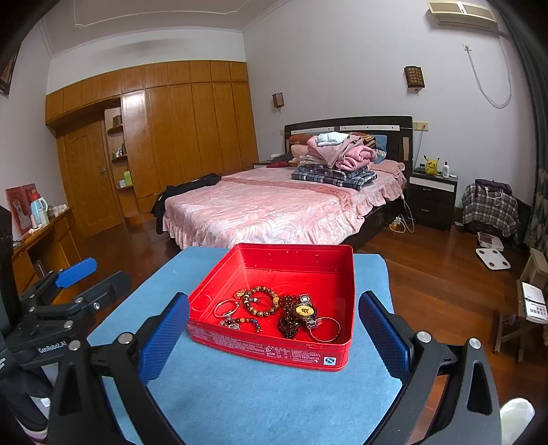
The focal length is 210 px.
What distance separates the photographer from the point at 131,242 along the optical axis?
7.231 feet

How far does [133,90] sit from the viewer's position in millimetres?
2015

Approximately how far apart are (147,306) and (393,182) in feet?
6.23

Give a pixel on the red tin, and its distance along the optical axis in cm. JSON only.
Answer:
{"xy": [291, 260], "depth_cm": 43.3}

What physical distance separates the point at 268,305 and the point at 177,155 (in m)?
3.16

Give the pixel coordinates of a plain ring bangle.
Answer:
(324,329)

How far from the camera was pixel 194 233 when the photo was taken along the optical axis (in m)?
1.04

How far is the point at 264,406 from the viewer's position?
0.19 m

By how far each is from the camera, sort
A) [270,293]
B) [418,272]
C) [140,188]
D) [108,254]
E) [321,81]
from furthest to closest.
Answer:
[140,188] > [321,81] > [108,254] > [418,272] > [270,293]

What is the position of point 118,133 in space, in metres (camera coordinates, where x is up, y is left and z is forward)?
(1.510, 2.347, 2.263)

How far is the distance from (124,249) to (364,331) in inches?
100.72

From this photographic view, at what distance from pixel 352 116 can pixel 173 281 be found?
99.78 inches

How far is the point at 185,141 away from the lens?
2837 mm

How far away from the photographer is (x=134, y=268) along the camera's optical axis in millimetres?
1626

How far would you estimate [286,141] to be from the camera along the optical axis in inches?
119.90

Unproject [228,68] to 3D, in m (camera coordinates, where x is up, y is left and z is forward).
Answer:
(2.937, 0.813, 2.821)

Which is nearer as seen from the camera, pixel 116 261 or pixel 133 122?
pixel 116 261

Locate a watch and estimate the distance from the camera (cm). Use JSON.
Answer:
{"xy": [305, 310], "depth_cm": 30.5}

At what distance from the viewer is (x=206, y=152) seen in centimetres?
312.5

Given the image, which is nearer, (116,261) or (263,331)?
(263,331)
